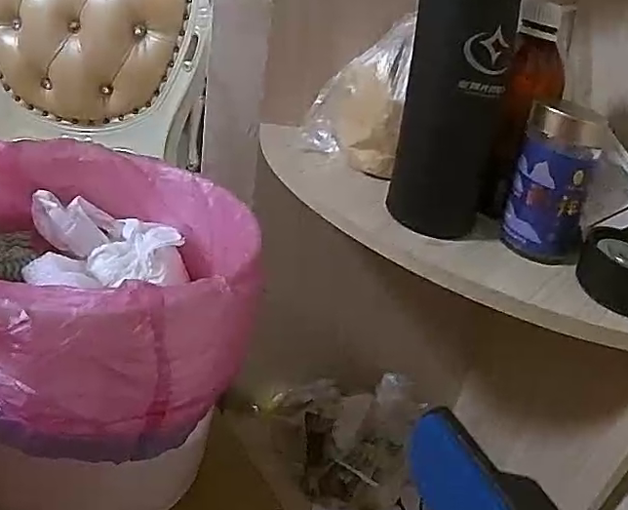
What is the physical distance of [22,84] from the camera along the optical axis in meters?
1.02

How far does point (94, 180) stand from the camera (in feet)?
1.47

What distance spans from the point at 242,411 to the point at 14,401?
44.2cm

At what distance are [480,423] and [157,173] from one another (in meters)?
0.44

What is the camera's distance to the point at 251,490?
0.46 meters

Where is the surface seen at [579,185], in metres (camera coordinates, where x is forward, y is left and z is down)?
(0.356, -0.172, -0.042)

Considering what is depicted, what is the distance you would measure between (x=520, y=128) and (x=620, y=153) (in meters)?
0.09

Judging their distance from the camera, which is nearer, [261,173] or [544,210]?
[544,210]

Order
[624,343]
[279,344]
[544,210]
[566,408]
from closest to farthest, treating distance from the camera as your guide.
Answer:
[624,343], [544,210], [566,408], [279,344]

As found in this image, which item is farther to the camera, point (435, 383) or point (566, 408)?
point (435, 383)

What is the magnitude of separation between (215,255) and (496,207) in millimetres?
209

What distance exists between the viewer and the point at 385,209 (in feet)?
1.35

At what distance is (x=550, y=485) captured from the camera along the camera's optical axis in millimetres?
467

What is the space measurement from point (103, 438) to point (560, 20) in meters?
0.39

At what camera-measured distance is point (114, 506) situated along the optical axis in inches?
14.48

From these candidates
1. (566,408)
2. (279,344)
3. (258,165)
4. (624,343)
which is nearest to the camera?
(624,343)

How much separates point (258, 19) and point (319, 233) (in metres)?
0.21

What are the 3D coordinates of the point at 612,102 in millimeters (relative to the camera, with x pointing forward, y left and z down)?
(444, -254, -120)

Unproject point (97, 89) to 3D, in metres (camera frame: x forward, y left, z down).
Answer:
(1.023, 0.389, -0.309)

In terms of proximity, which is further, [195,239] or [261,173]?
[261,173]

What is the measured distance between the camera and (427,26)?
13.37 inches

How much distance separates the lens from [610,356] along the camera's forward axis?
1.369 feet

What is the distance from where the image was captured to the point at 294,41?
0.51 metres
